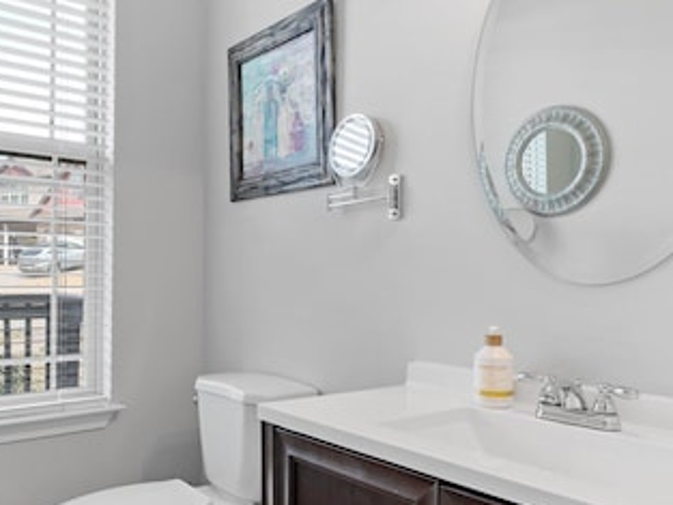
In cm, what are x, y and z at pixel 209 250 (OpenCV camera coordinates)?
(-50, -1, 242)

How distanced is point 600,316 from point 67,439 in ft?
5.68

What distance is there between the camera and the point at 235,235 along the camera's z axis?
2.28 meters

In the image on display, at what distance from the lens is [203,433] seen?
201 centimetres

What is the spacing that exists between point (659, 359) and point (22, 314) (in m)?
1.85

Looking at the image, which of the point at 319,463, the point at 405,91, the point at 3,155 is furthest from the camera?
the point at 3,155

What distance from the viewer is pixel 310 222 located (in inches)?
77.3

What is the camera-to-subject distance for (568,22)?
1353 millimetres

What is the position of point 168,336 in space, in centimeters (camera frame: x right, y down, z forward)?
(-64, 32, 234)

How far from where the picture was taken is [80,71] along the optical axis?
2176 mm

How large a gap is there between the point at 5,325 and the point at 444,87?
61.5 inches

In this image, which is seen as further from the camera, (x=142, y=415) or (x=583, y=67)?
(x=142, y=415)

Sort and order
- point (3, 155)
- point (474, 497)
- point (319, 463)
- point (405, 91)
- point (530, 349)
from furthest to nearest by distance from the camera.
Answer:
point (3, 155), point (405, 91), point (530, 349), point (319, 463), point (474, 497)

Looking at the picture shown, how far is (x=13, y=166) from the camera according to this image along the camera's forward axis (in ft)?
6.65

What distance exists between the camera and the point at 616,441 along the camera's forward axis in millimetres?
1147

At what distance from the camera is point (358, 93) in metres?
1.82

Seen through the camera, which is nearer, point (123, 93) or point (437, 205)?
point (437, 205)

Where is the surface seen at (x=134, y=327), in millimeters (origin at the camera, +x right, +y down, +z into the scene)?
(-745, 277, 2252)

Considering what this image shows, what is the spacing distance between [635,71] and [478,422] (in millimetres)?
757

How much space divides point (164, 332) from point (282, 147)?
0.85m

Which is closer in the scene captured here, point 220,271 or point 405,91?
point 405,91

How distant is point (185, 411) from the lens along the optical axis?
7.83ft

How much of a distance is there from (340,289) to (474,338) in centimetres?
48
